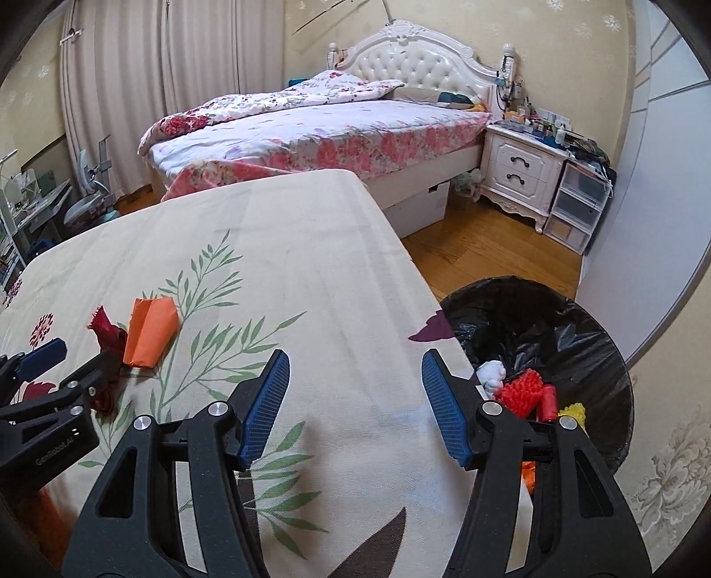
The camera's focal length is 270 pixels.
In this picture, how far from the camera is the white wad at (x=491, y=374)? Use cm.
27.2

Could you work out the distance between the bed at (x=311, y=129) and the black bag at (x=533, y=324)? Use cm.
76.7

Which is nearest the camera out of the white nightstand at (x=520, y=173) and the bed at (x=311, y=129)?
bed

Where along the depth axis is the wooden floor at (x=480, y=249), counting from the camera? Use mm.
1314

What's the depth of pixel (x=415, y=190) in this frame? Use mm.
1186

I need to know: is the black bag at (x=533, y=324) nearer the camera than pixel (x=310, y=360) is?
No.

